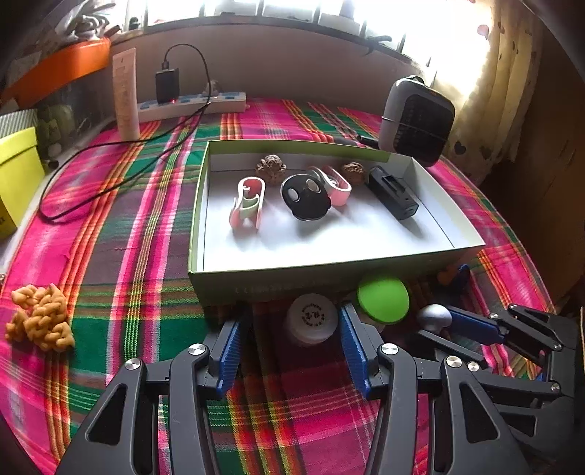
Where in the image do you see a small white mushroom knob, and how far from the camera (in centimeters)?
[435, 316], 11.9 centimeters

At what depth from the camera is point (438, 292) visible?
156 mm

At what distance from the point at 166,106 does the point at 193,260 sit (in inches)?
14.22

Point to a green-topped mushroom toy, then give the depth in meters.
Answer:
(383, 300), 0.111 meters

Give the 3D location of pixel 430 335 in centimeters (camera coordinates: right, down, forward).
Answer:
(8.3, 5.2, 11.0)

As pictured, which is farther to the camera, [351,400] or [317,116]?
[317,116]

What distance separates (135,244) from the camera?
0.14m

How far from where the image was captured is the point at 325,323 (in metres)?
0.11

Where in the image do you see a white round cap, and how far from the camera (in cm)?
[311,320], 11.4 cm

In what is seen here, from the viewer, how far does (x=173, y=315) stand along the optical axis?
11.6 cm

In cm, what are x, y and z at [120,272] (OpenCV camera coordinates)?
(-12.1, 1.7, 12.5)

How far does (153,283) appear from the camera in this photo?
0.410 feet

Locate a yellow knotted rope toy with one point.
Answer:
(40,323)

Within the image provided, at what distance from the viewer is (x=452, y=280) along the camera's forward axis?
5.82 inches

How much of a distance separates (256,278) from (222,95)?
0.40 m

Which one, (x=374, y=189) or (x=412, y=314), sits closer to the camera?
(x=412, y=314)

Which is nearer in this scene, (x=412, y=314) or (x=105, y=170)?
(x=412, y=314)

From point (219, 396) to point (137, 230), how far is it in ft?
0.48

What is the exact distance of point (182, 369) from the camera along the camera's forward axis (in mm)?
65

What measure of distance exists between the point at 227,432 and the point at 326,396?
0.06 metres

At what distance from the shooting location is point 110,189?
168 mm

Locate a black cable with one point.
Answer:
[110,144]
